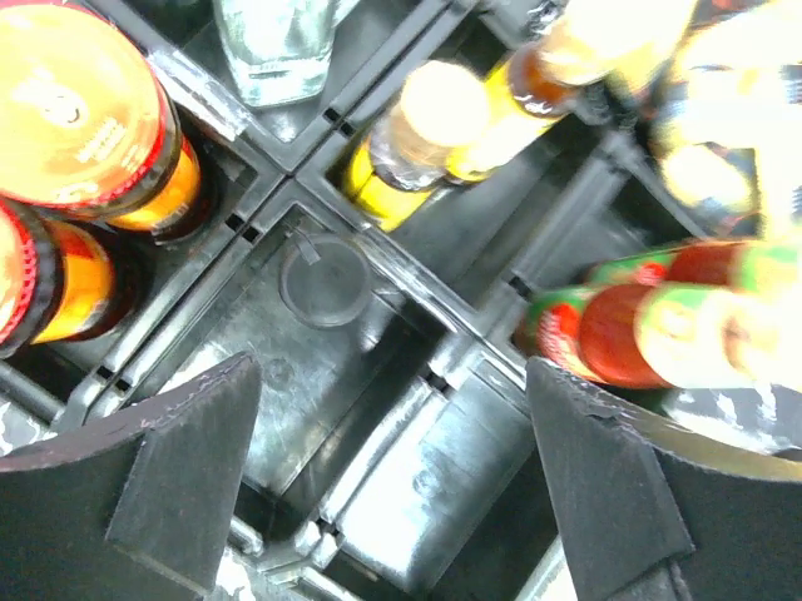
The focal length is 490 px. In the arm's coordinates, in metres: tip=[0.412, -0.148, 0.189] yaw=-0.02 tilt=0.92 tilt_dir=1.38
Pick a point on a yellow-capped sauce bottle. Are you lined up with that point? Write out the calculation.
Yellow-capped sauce bottle: at (102, 150)
Spot straight below the gripper: (340, 343)
Offset right in the image ≈ -0.093 m
Offset up in the image ≈ 0.069 m
Image right, in the arm's axes = (cos(yaw), sin(yaw)) = (cos(-0.02), sin(-0.02)) = (1.000, -0.020)
Image up, in the arm's axes = (-sin(yaw), cos(yaw)) = (0.020, 1.000)
Move = offset right × image right + offset up × image up = -0.093 × (1.000, -0.020) + 0.069 × (0.020, 1.000) = (-0.092, 0.071) m
New position = tip + move = (0.412, -0.148) + (-0.092, 0.071) = (0.320, -0.077) m
Length of the move = √((-0.092)² + 0.071²) = 0.116 m
Lined up (within 0.02 m)? 0.116 ≥ 0.02, so no
